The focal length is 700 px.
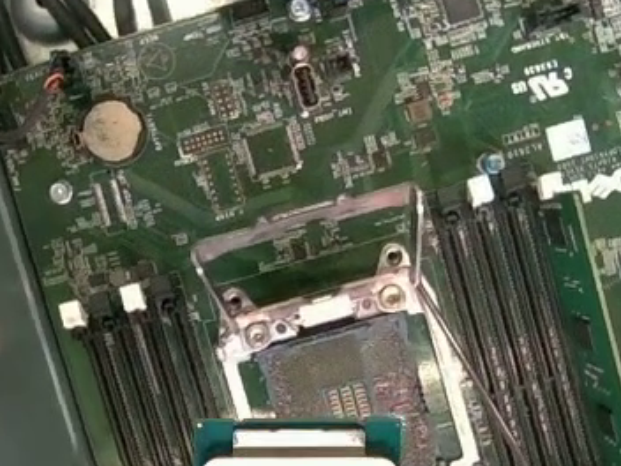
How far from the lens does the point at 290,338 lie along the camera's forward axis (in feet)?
0.776

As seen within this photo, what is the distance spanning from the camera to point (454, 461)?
0.798 feet

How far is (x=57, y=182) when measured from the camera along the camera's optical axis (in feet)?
0.765

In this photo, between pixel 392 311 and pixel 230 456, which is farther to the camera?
pixel 392 311

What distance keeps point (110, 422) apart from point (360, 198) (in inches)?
4.55

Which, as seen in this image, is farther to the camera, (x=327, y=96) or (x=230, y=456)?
(x=327, y=96)

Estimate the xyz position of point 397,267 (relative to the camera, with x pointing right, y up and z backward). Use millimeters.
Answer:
(29, -12, -239)

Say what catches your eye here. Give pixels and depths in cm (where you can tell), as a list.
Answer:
- open socket (350,376): 23.9 cm
- thin wire lever (528,461)

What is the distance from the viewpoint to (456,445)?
0.243 meters

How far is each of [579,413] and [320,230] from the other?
10.8cm

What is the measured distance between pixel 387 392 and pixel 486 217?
0.067 m

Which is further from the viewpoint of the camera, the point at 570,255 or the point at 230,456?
the point at 570,255

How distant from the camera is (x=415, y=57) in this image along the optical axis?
0.780ft

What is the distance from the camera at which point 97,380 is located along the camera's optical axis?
23.4 centimetres

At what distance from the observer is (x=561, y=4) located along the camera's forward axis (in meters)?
0.237

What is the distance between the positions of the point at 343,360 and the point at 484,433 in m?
0.056

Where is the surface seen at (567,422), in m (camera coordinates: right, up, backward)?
(0.087, -0.065, -0.243)

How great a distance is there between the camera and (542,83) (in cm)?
24.0
